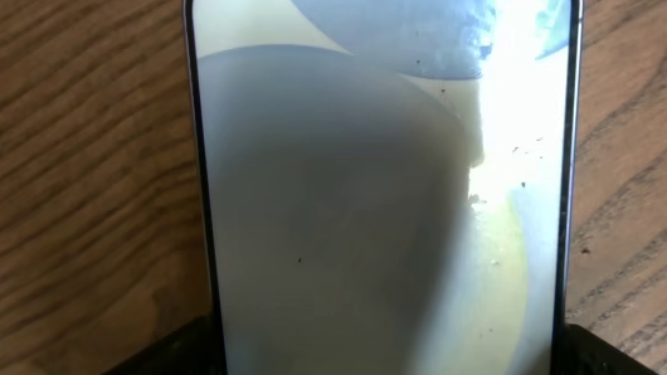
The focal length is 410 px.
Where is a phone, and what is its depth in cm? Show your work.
Pixel: (384, 79)
Edges: (201, 195), (569, 195)
Apparent size = 569 - 201 = 368 px
Actual size: about 7.4 cm
Depth = focal length * actual size / apparent size = 410 * 7.4 / 368 = 8.2 cm
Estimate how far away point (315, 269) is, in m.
0.084
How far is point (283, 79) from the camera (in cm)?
7.7
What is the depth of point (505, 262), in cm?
8.3
